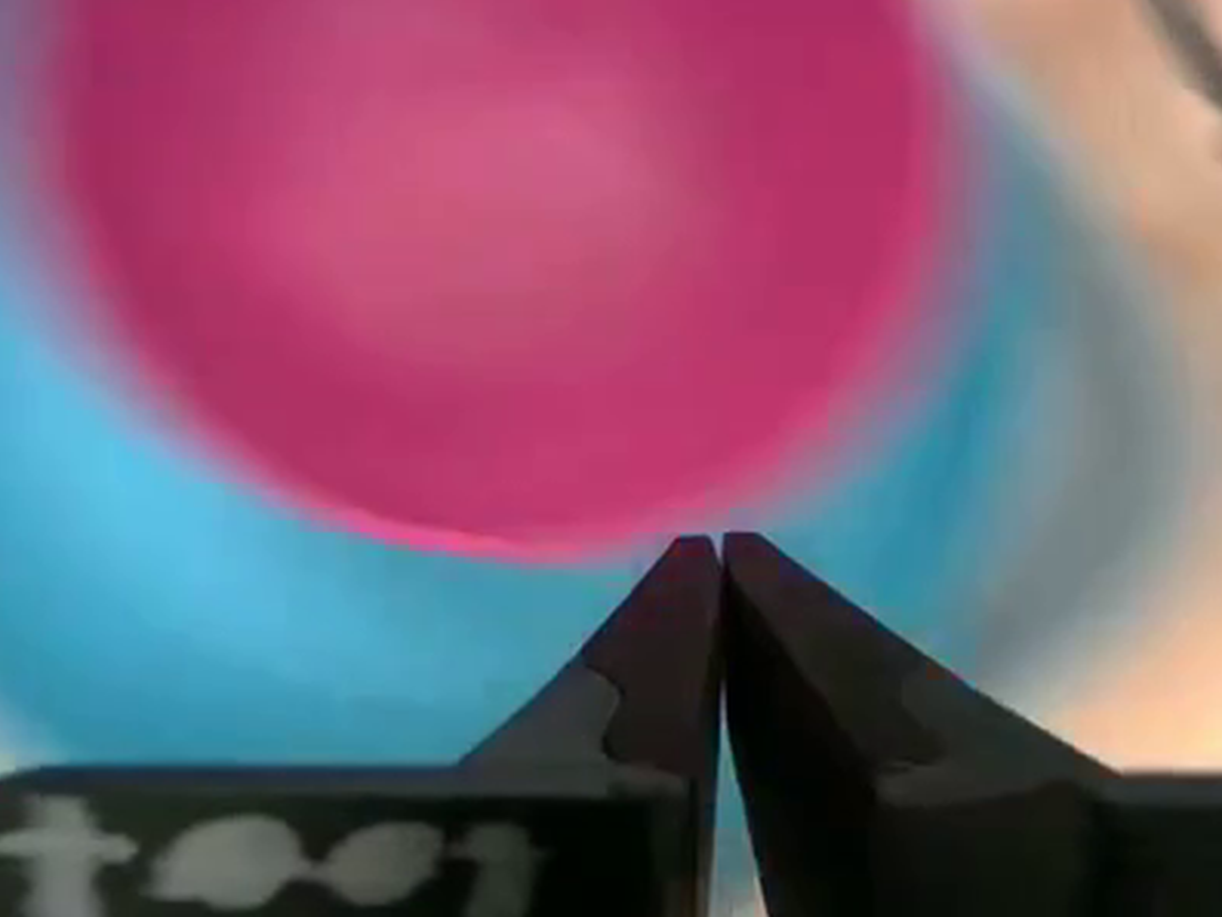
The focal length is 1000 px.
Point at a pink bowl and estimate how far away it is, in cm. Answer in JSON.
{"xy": [490, 124], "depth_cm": 22.3}
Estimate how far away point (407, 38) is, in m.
0.212
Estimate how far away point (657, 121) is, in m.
0.222
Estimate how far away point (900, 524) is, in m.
0.250
